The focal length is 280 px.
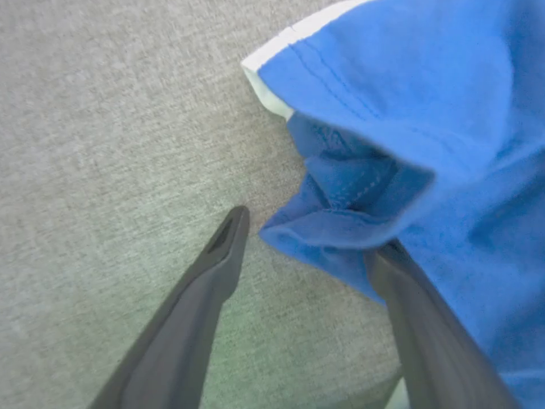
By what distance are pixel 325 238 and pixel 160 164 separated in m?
0.061

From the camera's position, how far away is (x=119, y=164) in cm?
9.8

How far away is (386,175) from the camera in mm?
91

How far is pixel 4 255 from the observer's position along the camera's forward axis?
10.3 cm

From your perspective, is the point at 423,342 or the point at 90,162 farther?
the point at 90,162

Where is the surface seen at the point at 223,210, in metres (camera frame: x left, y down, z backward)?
(0.017, 0.002, -0.097)

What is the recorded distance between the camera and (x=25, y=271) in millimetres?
103

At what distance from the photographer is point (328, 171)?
92 millimetres

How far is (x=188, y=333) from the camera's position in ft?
0.216

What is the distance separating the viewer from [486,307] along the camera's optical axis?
0.311 feet

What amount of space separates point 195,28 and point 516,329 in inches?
6.29

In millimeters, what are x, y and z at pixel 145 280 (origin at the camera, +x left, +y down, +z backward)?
(44, 26, -101)

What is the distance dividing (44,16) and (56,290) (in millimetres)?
99

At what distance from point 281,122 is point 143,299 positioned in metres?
0.079

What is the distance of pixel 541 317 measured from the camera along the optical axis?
0.091m

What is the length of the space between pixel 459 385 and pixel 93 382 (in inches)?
4.73

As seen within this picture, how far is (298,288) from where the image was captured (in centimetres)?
9.8

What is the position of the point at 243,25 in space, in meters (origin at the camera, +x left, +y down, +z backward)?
(0.010, -0.061, -0.092)

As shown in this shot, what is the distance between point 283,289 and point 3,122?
4.60 inches

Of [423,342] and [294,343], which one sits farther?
[294,343]
